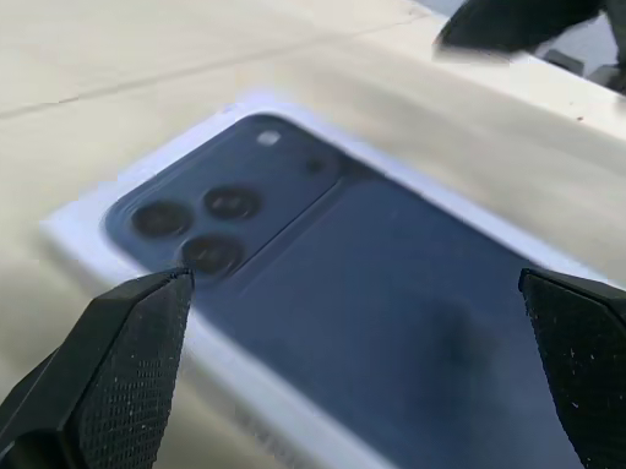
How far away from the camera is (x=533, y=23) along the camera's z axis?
18.0 cm

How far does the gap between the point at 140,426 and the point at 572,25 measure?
19.9 centimetres

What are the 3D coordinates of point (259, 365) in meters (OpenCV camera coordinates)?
(-0.013, 0.033, 0.120)

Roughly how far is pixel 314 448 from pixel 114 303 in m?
0.06

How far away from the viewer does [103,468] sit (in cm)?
6.2

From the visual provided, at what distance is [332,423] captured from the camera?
0.11 metres

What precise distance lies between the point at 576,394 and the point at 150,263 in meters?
0.11

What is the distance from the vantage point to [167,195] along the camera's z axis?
0.16 metres

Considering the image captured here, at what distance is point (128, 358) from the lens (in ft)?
0.23

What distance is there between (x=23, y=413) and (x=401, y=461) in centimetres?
7.8

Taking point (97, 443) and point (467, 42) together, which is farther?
point (467, 42)

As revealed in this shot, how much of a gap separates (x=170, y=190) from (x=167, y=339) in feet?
0.28

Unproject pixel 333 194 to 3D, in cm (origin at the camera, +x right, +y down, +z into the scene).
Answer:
(0.7, -1.4, 17.0)

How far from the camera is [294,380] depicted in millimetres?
118

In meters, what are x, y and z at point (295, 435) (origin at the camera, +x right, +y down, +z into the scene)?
(-0.004, 0.047, 0.112)

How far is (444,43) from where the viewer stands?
17.5cm

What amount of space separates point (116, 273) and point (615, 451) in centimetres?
12.6

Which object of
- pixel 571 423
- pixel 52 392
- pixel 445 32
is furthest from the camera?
pixel 445 32

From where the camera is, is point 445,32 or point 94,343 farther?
point 445,32

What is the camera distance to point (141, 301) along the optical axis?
0.08 meters

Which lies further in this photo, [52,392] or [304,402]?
[304,402]

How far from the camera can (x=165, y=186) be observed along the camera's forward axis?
16.4 centimetres

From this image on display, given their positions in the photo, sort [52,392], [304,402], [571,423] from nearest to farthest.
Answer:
[52,392], [571,423], [304,402]
